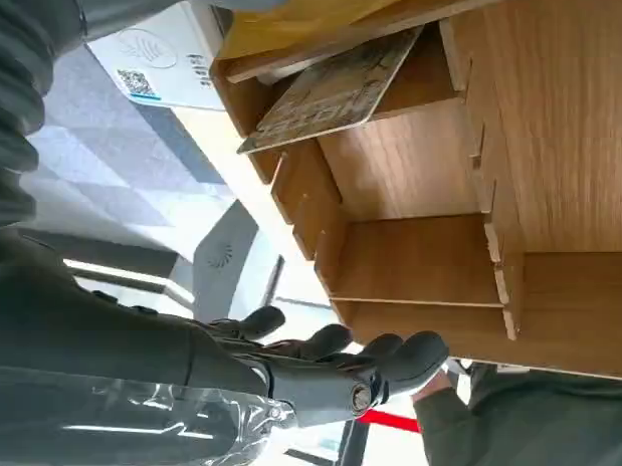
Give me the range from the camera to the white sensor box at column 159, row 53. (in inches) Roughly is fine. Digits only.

9

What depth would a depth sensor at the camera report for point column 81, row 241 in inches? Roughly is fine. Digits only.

143

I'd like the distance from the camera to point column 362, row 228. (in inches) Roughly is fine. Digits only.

11

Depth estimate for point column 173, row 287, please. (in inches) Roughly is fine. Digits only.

130

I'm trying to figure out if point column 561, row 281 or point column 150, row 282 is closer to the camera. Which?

point column 561, row 281

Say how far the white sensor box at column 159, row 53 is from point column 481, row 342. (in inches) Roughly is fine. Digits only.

9

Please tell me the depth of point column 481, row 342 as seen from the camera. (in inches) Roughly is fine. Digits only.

9

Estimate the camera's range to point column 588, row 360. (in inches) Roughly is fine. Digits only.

8

